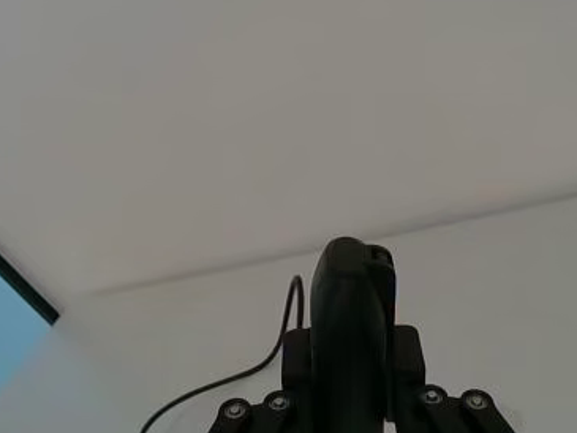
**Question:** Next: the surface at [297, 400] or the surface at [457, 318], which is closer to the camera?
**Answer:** I'd say the surface at [297, 400].

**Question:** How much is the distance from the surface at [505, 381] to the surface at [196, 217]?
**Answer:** I'd say 42.0 centimeters.

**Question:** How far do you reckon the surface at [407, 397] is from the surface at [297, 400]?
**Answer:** Roughly 2.7 centimeters.

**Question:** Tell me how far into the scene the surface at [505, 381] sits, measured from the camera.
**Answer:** Roughly 39.7 centimeters from the viewpoint.

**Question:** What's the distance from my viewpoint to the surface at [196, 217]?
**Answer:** Depth: 72.0 centimeters.

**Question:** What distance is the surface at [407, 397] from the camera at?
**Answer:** That's 15.1 centimeters.

